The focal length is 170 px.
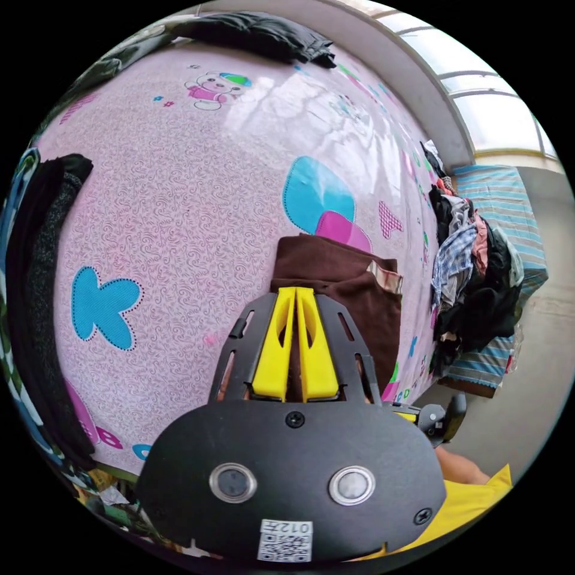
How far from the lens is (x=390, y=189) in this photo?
357 mm

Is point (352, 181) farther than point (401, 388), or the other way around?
point (401, 388)

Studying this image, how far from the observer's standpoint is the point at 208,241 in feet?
0.547

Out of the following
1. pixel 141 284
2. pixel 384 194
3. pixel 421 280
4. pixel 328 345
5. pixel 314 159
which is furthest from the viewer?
pixel 421 280

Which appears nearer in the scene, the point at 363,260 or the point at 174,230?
the point at 174,230

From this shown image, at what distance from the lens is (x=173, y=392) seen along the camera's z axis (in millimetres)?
153

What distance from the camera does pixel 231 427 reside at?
0.043m

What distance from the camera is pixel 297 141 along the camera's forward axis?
211 mm

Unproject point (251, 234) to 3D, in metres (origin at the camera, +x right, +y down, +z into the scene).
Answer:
(-0.045, -0.069, 0.191)

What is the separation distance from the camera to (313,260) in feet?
0.711

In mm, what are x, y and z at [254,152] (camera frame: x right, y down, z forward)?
(-48, -189, 179)

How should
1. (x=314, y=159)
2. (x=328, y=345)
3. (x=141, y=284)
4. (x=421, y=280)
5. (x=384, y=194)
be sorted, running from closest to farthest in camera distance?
(x=328, y=345), (x=141, y=284), (x=314, y=159), (x=384, y=194), (x=421, y=280)

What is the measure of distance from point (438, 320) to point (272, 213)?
0.970m

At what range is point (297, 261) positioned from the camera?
0.209 m

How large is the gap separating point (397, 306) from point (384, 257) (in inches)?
4.37

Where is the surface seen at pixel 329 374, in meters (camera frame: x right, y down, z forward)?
(0.017, 0.035, 0.067)

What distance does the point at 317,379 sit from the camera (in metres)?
0.065

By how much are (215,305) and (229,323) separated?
1.05 inches

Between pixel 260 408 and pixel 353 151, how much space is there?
17.68 inches

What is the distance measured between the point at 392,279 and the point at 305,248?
0.209m

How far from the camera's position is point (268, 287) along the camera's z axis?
207mm

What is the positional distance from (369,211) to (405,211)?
8.80 inches

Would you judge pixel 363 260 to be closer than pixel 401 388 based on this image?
Yes
